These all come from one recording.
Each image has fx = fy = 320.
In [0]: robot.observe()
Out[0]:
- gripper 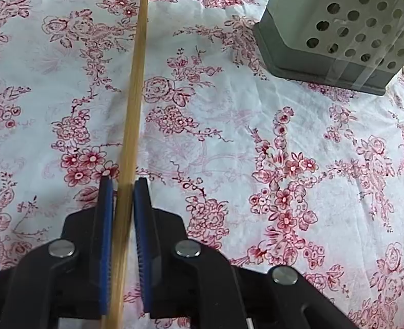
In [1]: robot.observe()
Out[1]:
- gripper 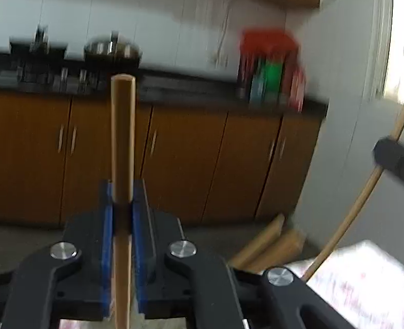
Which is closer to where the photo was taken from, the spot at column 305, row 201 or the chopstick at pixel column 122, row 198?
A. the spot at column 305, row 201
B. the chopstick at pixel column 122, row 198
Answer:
B
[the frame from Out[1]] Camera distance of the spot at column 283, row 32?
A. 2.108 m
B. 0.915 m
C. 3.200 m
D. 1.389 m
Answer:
A
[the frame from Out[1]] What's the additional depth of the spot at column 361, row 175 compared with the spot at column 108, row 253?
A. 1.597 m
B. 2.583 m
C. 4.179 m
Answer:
A
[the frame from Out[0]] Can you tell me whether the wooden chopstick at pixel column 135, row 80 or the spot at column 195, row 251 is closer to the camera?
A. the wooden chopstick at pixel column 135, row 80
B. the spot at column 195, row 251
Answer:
B
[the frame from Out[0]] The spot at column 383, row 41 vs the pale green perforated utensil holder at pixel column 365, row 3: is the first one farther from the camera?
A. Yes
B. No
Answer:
A
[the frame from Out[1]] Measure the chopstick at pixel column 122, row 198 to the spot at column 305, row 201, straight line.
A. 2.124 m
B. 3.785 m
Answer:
A
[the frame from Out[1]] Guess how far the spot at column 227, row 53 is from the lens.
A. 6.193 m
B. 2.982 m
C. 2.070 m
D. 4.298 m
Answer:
C
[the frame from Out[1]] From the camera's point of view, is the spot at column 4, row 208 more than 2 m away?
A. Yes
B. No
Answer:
B
